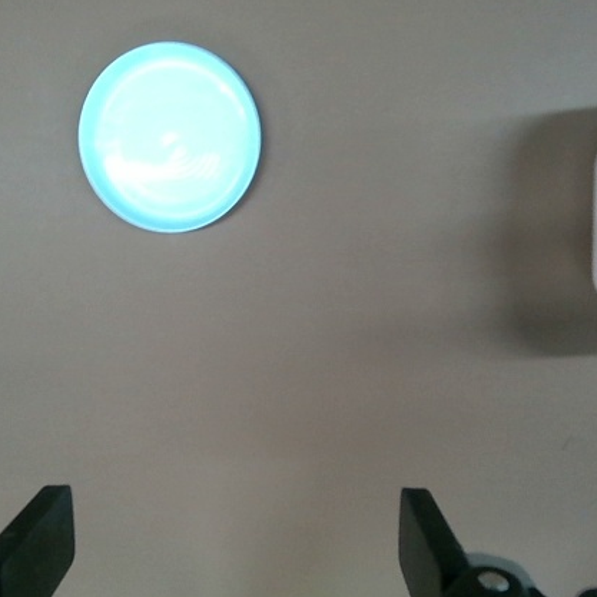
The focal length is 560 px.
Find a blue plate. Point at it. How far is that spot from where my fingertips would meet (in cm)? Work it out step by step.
Where the fingertips would meet: at (236, 519), depth ≈ 16.4 cm
Blue plate: at (169, 125), depth ≈ 57.0 cm
Ahead = object depth − fingertip depth = 57.0 − 16.4 = 40.6 cm
Right of the fingertips ≈ -9.4 cm
Down from the fingertips ≈ -25.2 cm
Straight-line distance = √(ahead² + right² + down²) = √(40.6² + (-9.4)² + (-25.2)²) = 48.7 cm
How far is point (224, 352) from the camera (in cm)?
62.2
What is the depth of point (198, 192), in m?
0.583
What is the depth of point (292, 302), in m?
0.607
